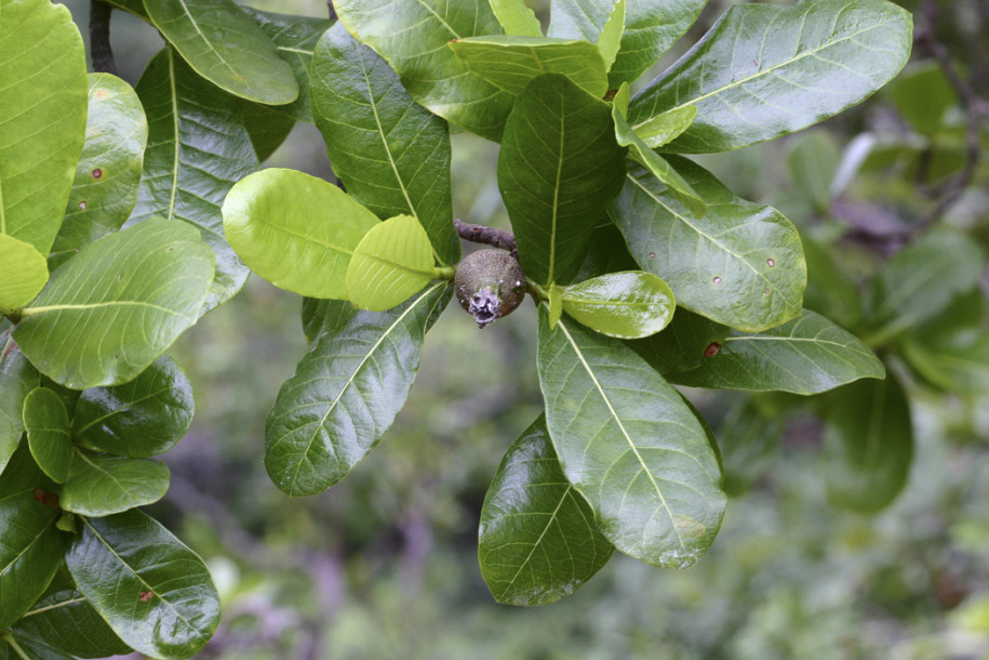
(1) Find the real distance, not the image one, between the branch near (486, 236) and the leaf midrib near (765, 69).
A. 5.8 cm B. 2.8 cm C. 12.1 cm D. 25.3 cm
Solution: C. 12.1 cm
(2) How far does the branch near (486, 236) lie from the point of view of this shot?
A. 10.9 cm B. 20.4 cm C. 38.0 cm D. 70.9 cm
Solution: C. 38.0 cm
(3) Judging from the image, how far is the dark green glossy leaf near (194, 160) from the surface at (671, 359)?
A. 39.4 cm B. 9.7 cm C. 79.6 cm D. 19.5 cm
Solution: D. 19.5 cm
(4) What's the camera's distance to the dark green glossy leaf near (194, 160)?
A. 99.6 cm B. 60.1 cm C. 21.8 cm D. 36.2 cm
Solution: D. 36.2 cm
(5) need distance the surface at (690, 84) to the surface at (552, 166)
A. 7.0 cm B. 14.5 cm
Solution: A. 7.0 cm
